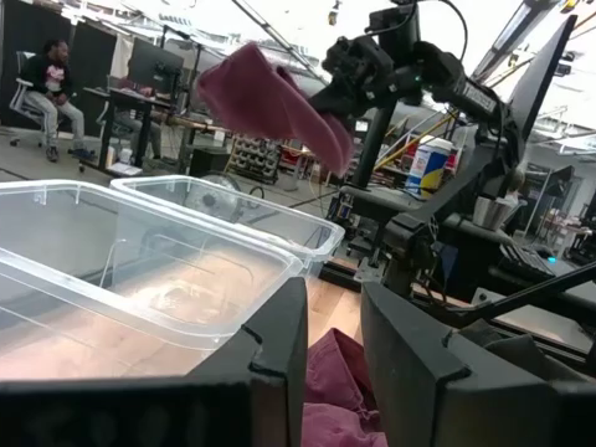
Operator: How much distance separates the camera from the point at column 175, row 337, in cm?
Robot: ~20.3 cm
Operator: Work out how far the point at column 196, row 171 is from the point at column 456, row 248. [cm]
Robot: ~326.3 cm
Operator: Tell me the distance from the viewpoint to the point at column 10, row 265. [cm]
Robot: ~22.0 cm
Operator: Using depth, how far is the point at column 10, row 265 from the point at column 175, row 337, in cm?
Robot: ~10.4 cm
